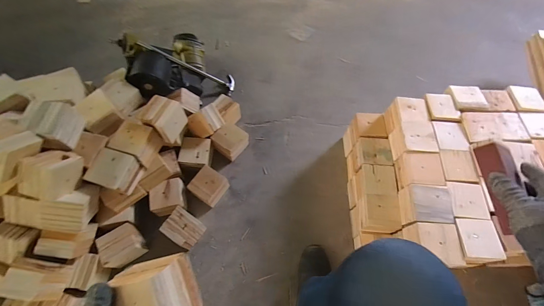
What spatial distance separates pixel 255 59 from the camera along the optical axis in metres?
1.251

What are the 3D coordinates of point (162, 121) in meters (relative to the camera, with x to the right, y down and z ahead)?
(-0.318, -0.091, 0.776)

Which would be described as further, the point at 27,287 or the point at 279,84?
the point at 279,84

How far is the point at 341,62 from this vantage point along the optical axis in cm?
122.0

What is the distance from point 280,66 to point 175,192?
2.342ft

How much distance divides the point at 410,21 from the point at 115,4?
1617 millimetres

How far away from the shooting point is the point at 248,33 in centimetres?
132.7

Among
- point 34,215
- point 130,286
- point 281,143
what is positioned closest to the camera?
point 130,286

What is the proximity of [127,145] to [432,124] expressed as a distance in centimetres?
88.4

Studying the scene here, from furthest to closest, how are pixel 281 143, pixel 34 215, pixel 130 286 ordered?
pixel 281 143
pixel 34 215
pixel 130 286

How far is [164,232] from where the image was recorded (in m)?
0.788

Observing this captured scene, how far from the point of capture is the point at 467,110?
0.803 metres

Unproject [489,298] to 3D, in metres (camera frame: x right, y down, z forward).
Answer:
(0.653, 0.436, 0.806)

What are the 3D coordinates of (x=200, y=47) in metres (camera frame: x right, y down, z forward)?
(-0.304, -0.451, 1.143)

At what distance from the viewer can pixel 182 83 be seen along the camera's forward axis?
3.444ft

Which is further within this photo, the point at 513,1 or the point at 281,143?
the point at 513,1

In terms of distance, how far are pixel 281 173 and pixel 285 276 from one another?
337mm

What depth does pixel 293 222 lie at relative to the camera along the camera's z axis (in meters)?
0.879

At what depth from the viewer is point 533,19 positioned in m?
1.366

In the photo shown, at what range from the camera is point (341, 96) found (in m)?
1.115

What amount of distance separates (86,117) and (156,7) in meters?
0.945

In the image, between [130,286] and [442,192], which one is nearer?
[130,286]

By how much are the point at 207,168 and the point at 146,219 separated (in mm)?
293
